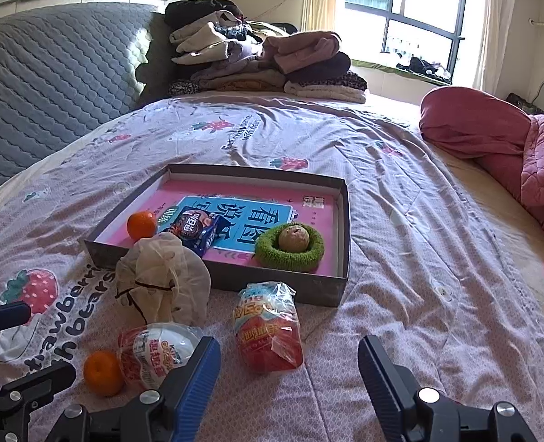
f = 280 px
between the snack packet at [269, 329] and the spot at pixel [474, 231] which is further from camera spot at pixel [474, 231]
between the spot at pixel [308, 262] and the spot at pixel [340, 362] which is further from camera spot at pixel [308, 262]
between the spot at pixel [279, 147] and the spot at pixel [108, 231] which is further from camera spot at pixel [279, 147]
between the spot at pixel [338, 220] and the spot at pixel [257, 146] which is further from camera spot at pixel [257, 146]
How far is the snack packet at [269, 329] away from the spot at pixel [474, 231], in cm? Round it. 39
